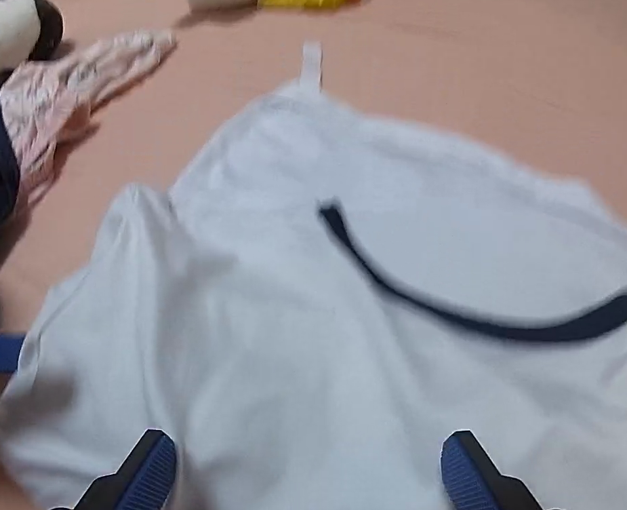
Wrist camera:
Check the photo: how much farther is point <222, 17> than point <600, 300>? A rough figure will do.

11 inches

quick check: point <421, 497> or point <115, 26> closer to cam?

Point <421, 497>

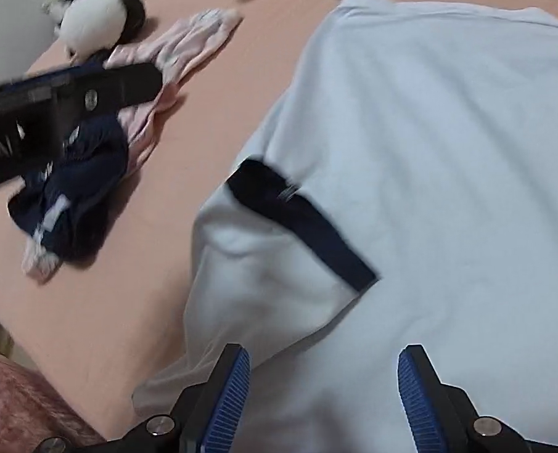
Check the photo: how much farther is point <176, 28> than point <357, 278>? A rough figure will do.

10 inches

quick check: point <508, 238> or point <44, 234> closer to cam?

Point <508, 238>

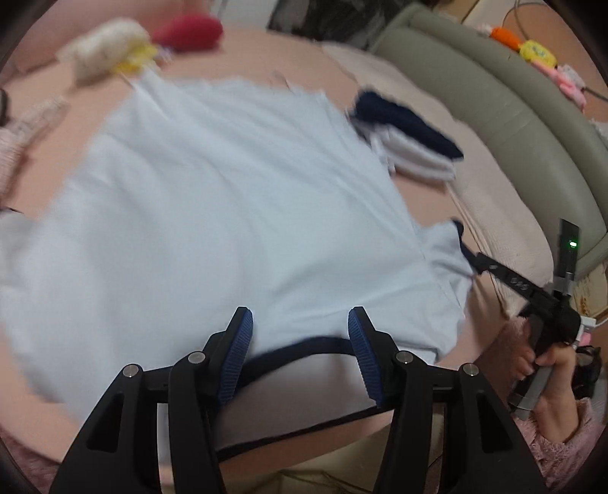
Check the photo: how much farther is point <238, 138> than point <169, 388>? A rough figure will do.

7 inches

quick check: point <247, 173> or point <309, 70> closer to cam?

Point <247, 173>

